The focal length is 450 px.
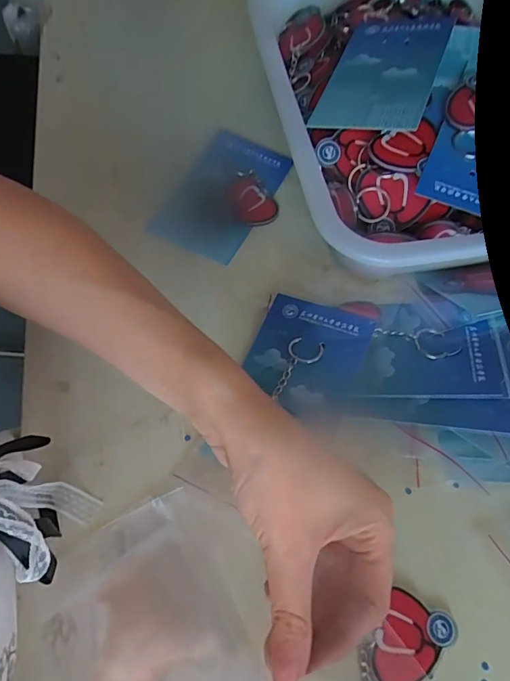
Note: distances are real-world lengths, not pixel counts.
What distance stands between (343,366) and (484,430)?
0.096m

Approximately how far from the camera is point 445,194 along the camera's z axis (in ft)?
0.992

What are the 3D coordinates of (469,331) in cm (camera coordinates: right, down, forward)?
(15.0, -0.6, 31.7)

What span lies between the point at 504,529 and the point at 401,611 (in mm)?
89

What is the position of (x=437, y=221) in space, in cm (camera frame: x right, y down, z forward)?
(12.5, -8.1, 31.2)

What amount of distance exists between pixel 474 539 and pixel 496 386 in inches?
3.93

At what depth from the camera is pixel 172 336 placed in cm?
22.3

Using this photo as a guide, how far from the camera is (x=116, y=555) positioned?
0.895 ft

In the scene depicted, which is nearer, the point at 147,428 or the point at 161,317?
the point at 161,317

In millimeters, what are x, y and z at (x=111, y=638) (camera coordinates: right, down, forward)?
(-83, 171, 259)

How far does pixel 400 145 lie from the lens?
320mm

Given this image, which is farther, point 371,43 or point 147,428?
point 371,43

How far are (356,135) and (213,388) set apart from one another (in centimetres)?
22.0

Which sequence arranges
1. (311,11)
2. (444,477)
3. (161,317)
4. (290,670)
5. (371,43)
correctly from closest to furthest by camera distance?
(290,670) → (161,317) → (444,477) → (371,43) → (311,11)

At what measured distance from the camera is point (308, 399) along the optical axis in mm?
315

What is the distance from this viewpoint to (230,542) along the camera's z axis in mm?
284

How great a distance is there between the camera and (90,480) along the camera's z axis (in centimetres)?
29.7

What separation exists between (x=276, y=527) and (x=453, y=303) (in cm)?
22.4

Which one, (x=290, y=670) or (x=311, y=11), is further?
(x=311, y=11)

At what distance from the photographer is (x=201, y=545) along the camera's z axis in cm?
28.3

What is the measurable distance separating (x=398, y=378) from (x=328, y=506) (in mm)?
135

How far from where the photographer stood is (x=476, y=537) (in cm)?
29.3

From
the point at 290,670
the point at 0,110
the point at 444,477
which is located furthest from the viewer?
the point at 0,110
